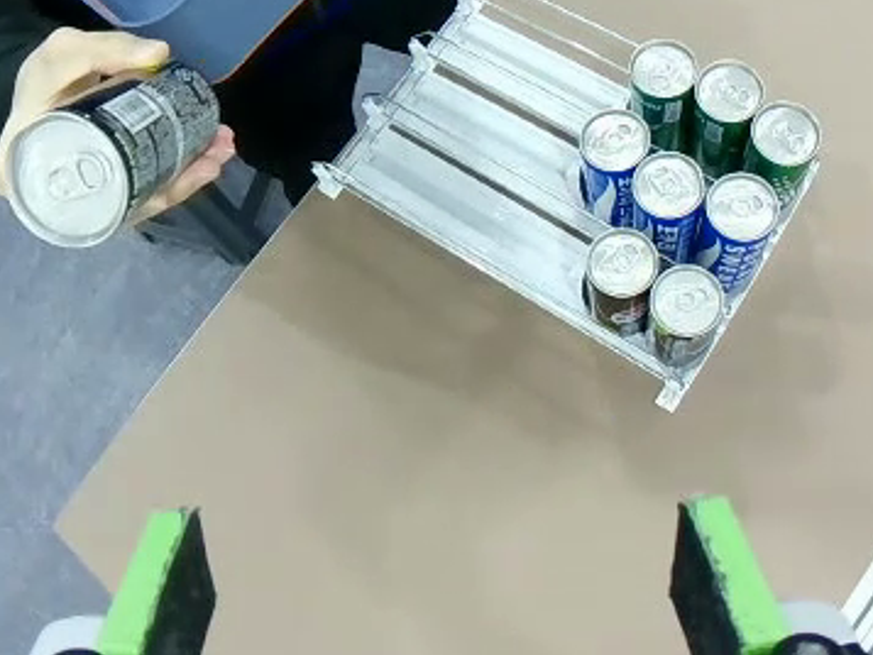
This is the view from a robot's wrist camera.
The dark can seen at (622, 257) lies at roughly 613mm from the camera.
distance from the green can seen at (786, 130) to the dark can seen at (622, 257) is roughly 153mm
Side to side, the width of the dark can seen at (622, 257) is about 47mm.
